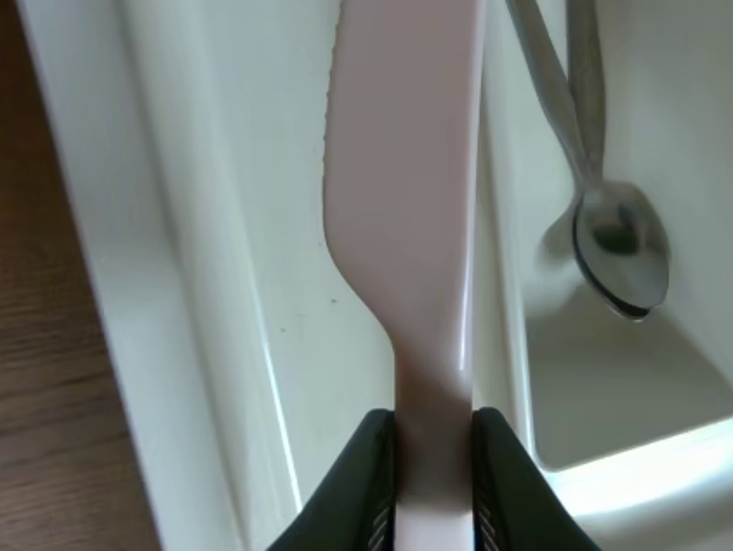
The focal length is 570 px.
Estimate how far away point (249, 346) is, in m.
0.18
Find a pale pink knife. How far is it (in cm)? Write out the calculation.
Location: (405, 75)
Endpoints: (327, 233), (471, 238)
Size in pixels = √((471 - 327)² + (238 - 233)²) = 144 px
Actual size ≈ 2.2 cm
Depth = focal length · actual size / size in pixels = 570 · 2.2 / 144 = 8.7 cm
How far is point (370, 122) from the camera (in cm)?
8.1
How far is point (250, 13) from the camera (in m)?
0.16
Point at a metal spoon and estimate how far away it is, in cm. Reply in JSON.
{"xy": [620, 245], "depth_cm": 19.6}
